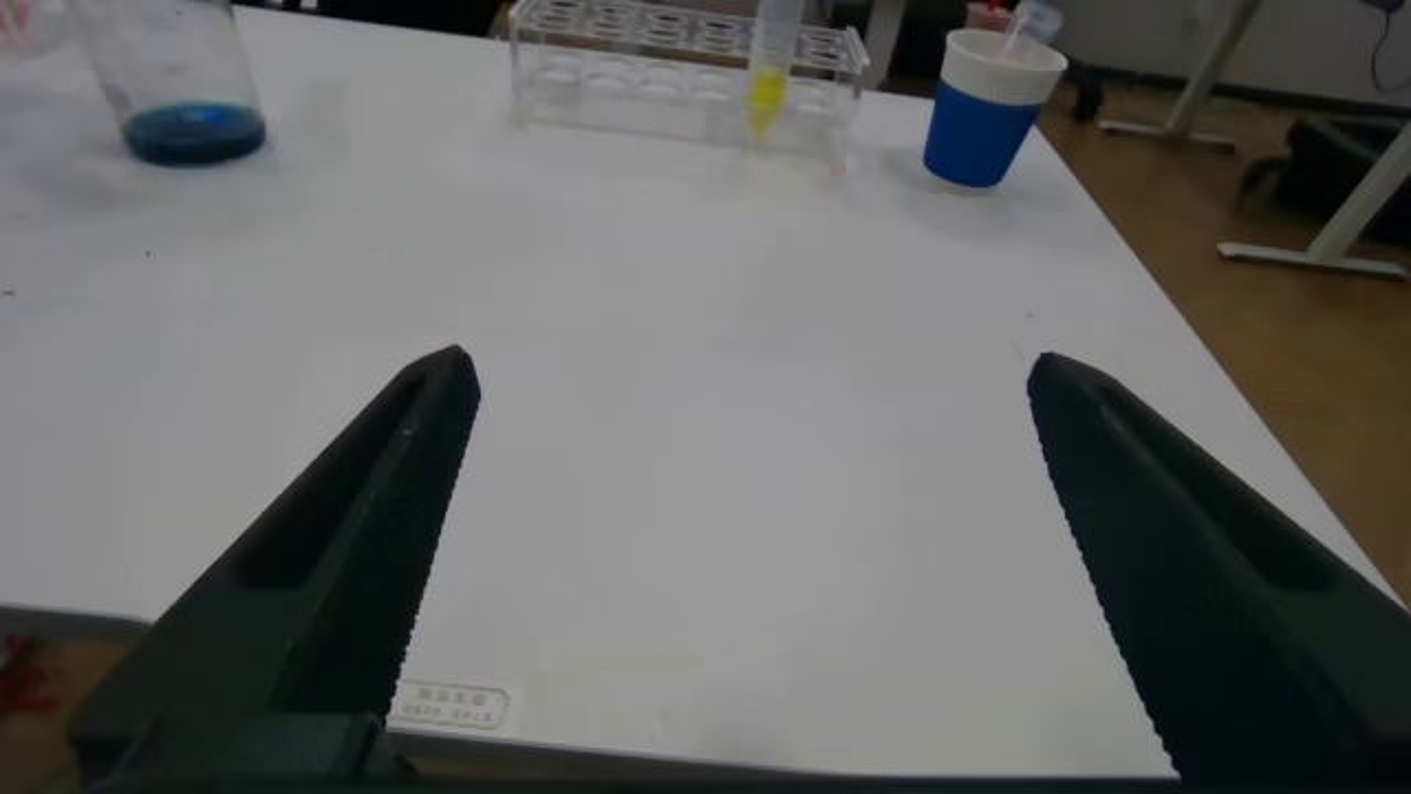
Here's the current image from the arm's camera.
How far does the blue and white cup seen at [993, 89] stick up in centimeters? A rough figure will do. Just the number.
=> 9
